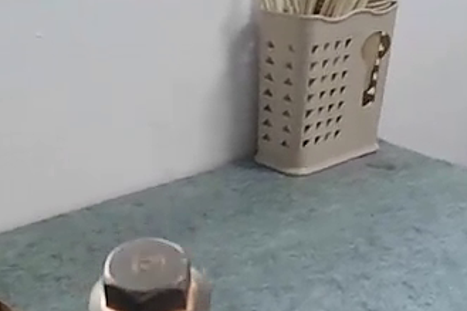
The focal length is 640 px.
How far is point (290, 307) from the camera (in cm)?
44.4
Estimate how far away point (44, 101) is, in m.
0.52
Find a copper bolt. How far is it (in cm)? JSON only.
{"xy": [148, 286], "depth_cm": 10.4}
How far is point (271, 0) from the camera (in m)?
0.62
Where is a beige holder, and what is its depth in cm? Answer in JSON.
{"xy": [322, 74], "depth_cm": 61.5}
